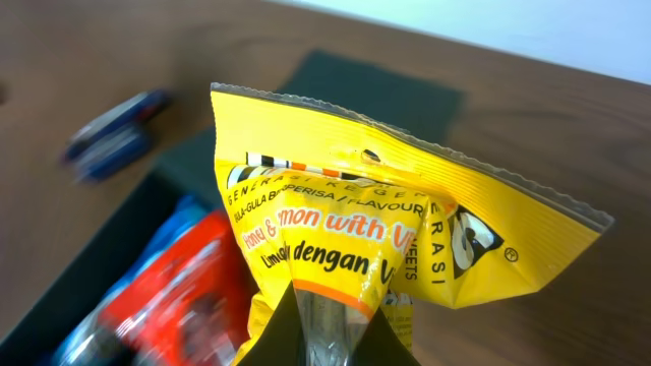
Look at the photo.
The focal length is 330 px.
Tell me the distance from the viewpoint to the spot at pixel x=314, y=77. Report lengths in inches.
15.8 inches from the camera.

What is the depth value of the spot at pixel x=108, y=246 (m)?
Roughly 0.268 meters from the viewpoint.

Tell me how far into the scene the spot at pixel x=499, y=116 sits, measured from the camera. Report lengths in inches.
Roughly 13.3 inches.

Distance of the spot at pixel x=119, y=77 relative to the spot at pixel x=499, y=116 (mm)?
About 493 millimeters, straight-line.

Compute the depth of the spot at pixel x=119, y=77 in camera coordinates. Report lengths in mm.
Close to 464 millimeters.

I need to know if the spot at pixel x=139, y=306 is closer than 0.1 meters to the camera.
Nope

